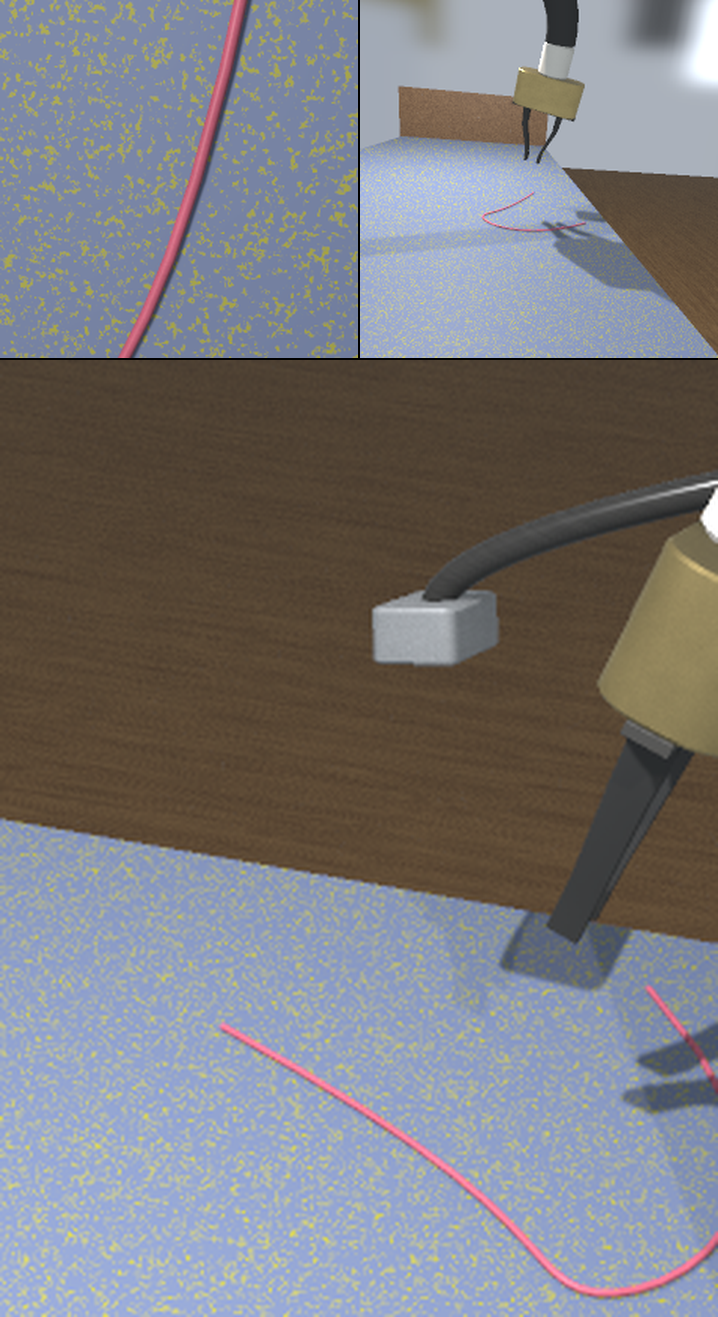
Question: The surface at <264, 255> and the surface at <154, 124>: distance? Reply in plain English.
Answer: Approximately 5.0 cm.

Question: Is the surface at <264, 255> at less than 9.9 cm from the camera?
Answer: no

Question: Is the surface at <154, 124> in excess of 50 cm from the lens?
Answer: no

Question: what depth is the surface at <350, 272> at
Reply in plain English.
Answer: Maybe 22.1 cm.

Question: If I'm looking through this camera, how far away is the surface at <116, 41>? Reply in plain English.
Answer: It's 22.8 cm away.

